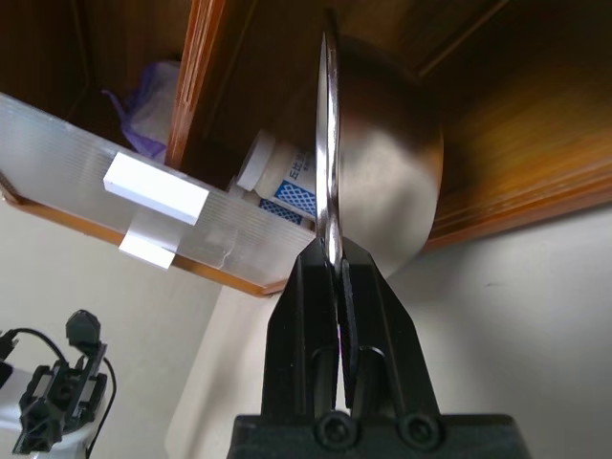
Point x=127, y=245: how much farther than the purple box at x=143, y=106 (inches)? Digits only.
Answer: 2.2
I'm wondering how far the purple box at x=143, y=106 is from point x=16, y=187. Use inches. Digits only.
Answer: 6.2
Out of point x=514, y=230 and point x=16, y=187, which one is the farther away?
Answer: point x=16, y=187
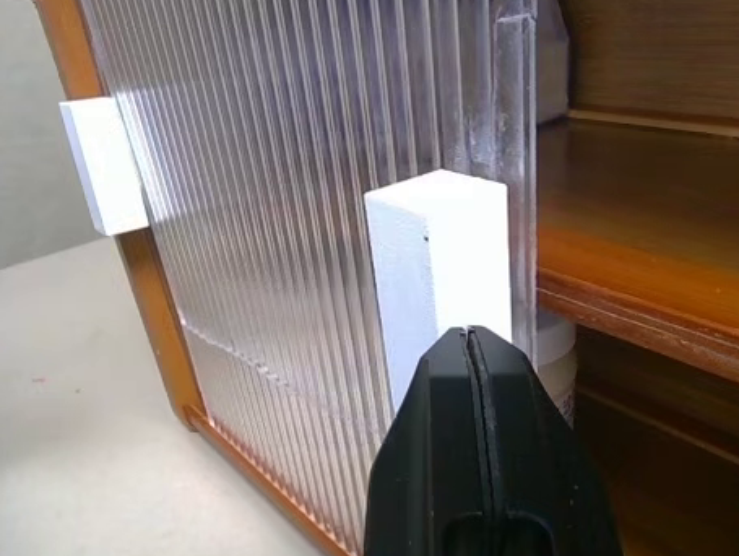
The white bottles at x=551, y=60: how much farther than point x=283, y=47 (inches)? Digits only.
Answer: 5.4
I'm wondering how far the white bottles at x=551, y=60 is from point x=148, y=25. Use inches. Digits only.
Answer: 7.0
Out of point x=213, y=117 and point x=488, y=368, which one is the farther away?
Answer: point x=213, y=117
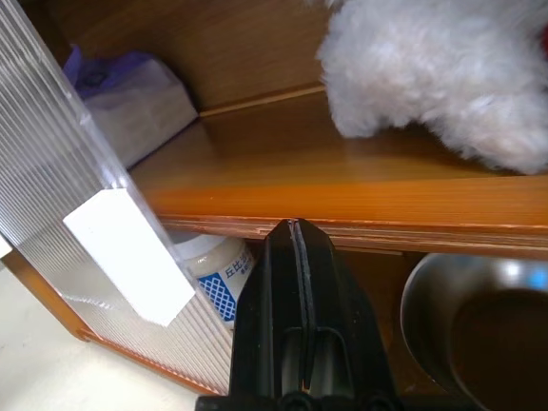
The purple box at x=129, y=97: how much farther than point x=327, y=351 (inches)? Digits only.
Answer: 9.2
I'm wondering how far point x=11, y=201 is from the purple box at x=129, y=97. Use inches. Digits only.
Answer: 4.7
Out of point x=262, y=67 and point x=11, y=201, which one is the farther away?
Answer: point x=262, y=67
